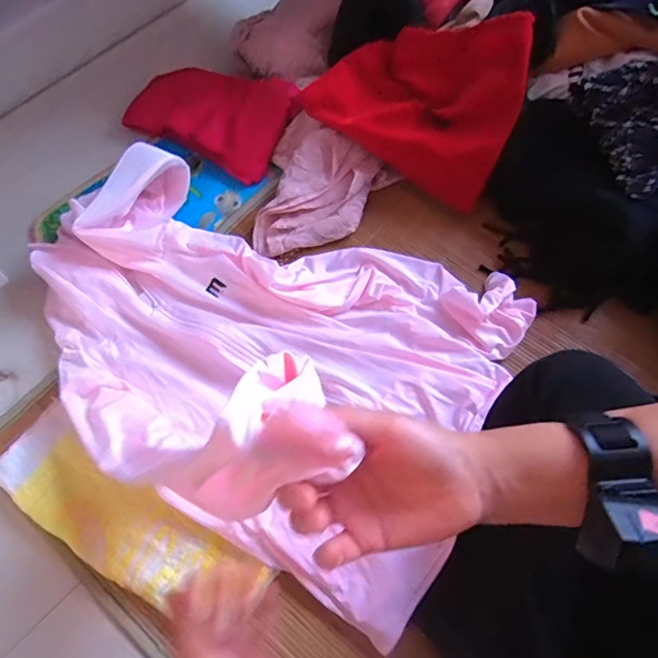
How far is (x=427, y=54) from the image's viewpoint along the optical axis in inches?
25.18

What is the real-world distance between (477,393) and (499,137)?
33.3cm

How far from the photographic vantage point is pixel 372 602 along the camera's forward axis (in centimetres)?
48.4

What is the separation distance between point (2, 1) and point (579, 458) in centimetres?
144.1

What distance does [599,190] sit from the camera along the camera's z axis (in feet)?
1.901

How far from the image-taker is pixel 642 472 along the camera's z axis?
10.43 inches

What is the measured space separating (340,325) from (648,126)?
428 mm

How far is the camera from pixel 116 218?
26.18 inches

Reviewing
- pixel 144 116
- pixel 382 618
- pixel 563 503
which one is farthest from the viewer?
pixel 144 116

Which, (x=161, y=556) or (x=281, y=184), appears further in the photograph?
(x=281, y=184)

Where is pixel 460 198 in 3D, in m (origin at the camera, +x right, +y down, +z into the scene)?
(0.181, -0.179, 0.668)

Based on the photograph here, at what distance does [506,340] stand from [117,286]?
494 mm

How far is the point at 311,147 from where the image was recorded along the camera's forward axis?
68.7cm

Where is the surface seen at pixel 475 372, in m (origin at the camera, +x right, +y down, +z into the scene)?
(0.176, 0.051, 0.577)

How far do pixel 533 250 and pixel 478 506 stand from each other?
0.449 m

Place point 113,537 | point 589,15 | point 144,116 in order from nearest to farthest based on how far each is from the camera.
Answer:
point 113,537 < point 589,15 < point 144,116

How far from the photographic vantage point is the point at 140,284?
0.651 meters

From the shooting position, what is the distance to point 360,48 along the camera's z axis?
2.211ft

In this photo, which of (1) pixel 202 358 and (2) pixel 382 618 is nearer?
(2) pixel 382 618

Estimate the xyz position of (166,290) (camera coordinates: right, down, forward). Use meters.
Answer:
(-0.210, -0.050, 0.645)

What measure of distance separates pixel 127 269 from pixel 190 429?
0.241 m

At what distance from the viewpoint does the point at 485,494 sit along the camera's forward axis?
0.922ft

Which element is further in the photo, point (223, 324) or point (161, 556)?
point (223, 324)
